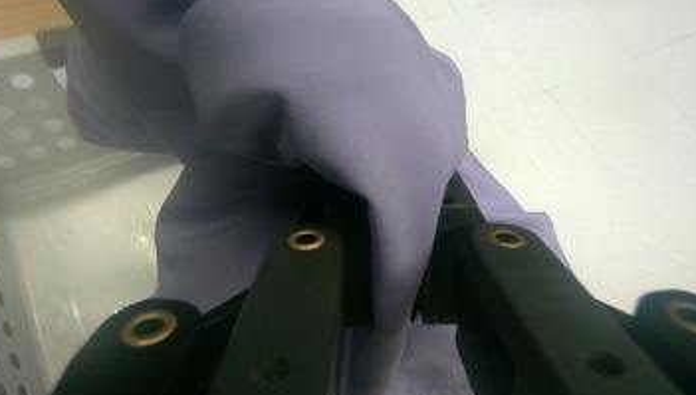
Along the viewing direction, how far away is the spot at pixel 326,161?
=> The depth of the spot at pixel 326,161 is 0.078 m.
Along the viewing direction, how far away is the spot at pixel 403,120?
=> The depth of the spot at pixel 403,120 is 0.083 m.
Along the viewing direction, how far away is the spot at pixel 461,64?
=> The depth of the spot at pixel 461,64 is 0.354 m.
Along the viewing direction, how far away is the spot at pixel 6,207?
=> The depth of the spot at pixel 6,207 is 0.243 m.
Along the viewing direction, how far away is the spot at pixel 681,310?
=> The depth of the spot at pixel 681,310 is 0.061 m.
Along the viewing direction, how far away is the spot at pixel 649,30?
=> The depth of the spot at pixel 649,30 is 0.423 m.
